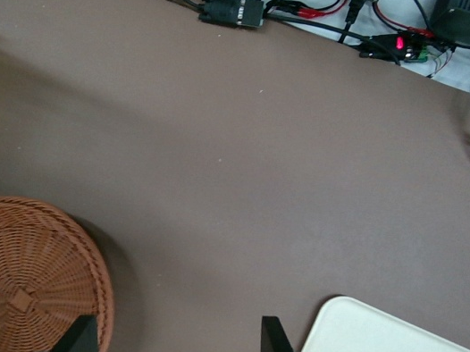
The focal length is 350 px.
The basket near 4,286, left or right of the fingertips, and how much, in centimetres? No need to be exact. left 28
Is the gripper going to be short of the basket near 4,286 even after moving 50 cm in the direction it points? nope
